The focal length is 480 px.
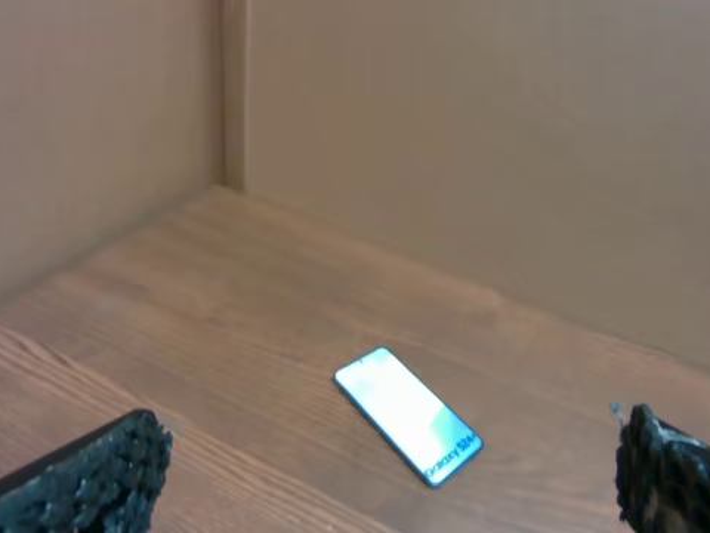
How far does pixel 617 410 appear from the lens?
0.53 meters

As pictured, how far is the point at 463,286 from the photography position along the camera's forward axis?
2.242ft

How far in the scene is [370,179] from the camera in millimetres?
700

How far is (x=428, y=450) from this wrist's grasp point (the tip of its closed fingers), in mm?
396

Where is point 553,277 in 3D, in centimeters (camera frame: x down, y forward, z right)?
(1.5, 63.5, 27.3)

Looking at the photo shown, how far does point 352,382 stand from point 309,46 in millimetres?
438

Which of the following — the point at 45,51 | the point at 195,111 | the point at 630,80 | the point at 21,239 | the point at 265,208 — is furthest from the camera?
the point at 265,208

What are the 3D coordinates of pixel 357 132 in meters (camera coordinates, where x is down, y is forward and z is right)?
(-0.187, 0.673, 0.004)

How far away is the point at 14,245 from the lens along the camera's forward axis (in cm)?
58.4

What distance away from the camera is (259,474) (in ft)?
1.43

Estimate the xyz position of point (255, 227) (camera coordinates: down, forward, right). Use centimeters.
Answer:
(-6.0, 74.9, -15.0)

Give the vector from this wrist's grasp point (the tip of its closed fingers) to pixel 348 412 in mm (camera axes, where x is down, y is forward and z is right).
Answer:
(116, 402, -14)

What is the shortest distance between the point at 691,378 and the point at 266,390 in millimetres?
530

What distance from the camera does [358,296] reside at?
25.28 inches

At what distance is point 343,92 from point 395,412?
0.42 m

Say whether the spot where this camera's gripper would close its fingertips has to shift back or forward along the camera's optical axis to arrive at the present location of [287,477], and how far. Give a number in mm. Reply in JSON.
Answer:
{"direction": "forward", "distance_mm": 342}

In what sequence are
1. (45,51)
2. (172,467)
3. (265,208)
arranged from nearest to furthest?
(172,467) < (45,51) < (265,208)

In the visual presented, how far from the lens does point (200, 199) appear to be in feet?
2.61

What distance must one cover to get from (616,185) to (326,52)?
1.326 ft

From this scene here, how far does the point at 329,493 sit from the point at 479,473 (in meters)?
0.14

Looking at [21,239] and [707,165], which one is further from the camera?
[21,239]

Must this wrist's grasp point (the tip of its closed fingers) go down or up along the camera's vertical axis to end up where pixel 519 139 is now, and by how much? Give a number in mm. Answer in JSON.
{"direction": "up", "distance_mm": 189}

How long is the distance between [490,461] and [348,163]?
442mm

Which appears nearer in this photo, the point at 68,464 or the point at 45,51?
the point at 68,464

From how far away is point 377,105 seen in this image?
63.8 cm

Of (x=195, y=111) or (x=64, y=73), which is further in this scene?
(x=195, y=111)

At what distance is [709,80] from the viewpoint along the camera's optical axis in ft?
1.49
